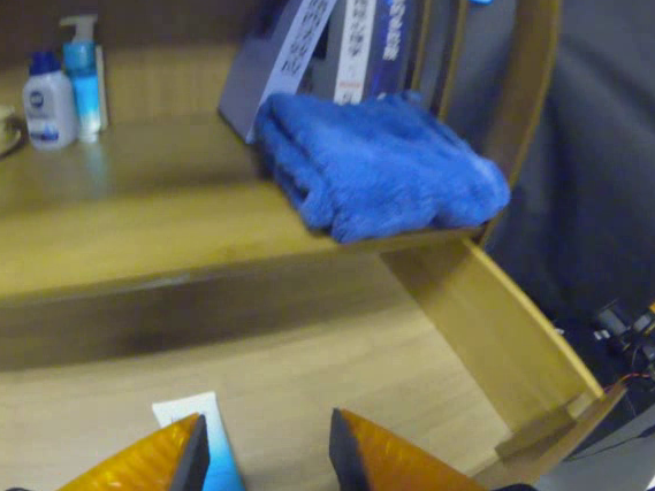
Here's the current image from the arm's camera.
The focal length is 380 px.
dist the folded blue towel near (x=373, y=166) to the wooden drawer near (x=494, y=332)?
about 0.193 m
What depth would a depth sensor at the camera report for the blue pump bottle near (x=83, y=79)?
about 0.315 m
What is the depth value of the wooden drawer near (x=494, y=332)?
about 0.297 m
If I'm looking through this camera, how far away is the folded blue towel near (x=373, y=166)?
about 0.233 m
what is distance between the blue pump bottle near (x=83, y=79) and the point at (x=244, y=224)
about 0.294 m
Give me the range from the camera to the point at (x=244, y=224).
about 0.251 m
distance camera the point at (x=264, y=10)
about 0.367 m
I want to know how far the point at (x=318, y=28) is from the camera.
about 0.313 m
